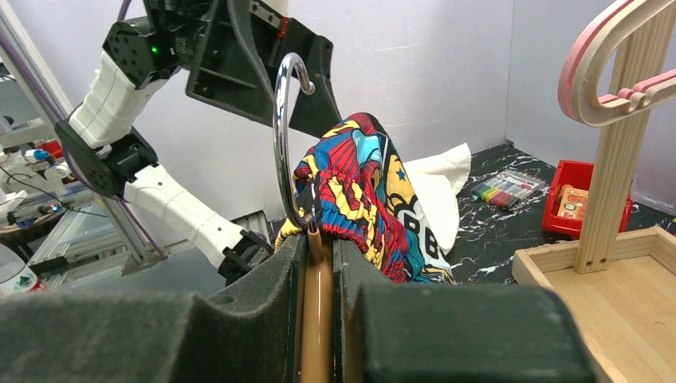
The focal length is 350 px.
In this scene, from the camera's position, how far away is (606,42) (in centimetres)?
20.9

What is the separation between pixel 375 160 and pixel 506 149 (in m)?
0.899

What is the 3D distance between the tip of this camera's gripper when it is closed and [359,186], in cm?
2.9

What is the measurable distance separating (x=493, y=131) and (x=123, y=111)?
92.9 cm

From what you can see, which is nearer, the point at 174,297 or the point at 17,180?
the point at 174,297

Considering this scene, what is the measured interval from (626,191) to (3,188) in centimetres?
162.0

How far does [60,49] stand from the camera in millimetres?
619

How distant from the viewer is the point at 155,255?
827 millimetres

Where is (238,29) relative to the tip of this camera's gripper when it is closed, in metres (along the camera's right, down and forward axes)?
(-0.067, -0.140, 0.106)

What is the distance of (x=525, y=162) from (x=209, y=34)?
0.863 metres

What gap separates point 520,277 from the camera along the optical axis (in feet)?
1.846

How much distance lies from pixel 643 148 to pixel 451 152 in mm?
360

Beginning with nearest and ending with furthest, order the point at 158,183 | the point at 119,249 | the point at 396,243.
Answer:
1. the point at 396,243
2. the point at 158,183
3. the point at 119,249

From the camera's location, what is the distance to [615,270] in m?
0.553

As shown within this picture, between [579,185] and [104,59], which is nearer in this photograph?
[104,59]

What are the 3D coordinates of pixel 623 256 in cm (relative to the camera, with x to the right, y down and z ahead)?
(47.1, 10.1, 56.4)

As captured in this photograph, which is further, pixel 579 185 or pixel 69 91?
pixel 579 185

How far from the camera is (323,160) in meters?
0.164

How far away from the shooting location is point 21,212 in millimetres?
1083

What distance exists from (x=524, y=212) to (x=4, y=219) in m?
1.482

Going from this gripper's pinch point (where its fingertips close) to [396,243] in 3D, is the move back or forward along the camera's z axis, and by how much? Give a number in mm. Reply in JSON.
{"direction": "forward", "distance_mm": 25}

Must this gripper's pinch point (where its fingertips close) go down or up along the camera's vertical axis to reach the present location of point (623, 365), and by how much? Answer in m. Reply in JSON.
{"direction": "down", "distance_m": 0.198}

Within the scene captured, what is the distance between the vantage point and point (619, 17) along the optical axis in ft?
0.677

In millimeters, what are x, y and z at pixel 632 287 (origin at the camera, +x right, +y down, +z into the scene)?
(449, 141, 522)

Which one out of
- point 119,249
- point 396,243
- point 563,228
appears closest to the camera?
point 396,243

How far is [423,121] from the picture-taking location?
0.924 m

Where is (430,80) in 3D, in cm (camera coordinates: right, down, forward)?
(23.2, -29.2, 87.5)
